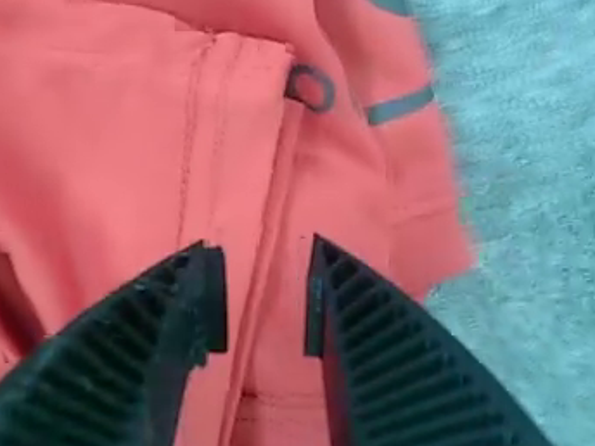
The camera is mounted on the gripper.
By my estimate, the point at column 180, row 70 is 154 mm from the camera.
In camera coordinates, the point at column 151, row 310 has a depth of 113 mm.
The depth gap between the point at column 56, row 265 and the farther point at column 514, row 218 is 40 mm.
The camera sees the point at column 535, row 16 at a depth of 183 mm.
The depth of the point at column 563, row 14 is 183 mm.
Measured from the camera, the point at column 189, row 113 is 156 mm away.
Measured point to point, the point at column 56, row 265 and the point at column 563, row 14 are 129 mm apart.
